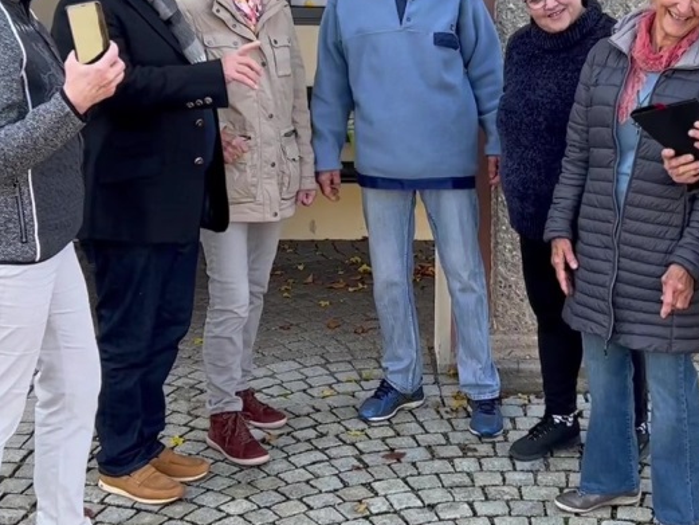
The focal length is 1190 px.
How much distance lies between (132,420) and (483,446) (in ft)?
4.42

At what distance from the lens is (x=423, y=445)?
456cm

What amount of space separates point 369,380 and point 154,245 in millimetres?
1672

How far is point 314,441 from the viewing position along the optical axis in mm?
4622

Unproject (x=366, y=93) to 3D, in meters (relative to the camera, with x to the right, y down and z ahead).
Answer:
(0.07, -0.64, 4.47)

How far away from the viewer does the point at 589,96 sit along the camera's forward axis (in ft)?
11.7

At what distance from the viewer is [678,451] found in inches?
142

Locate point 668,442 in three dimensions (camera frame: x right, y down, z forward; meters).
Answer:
(0.98, 0.55, 3.60)

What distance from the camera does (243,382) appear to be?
466 centimetres

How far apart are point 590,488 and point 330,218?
149 inches

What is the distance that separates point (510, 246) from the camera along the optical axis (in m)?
5.09

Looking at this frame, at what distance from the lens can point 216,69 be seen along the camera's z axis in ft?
12.2

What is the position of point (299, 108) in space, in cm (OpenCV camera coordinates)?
(-19, -58, 446)

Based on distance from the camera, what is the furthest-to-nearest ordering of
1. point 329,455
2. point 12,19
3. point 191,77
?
point 329,455
point 191,77
point 12,19

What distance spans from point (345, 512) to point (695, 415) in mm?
1213

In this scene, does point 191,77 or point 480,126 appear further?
point 480,126

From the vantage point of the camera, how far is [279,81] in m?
4.30

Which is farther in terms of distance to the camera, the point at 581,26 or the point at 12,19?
the point at 581,26

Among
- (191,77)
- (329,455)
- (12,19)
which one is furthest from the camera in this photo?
(329,455)

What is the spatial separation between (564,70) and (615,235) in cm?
69

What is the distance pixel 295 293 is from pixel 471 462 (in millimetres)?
2483

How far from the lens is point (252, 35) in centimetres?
420
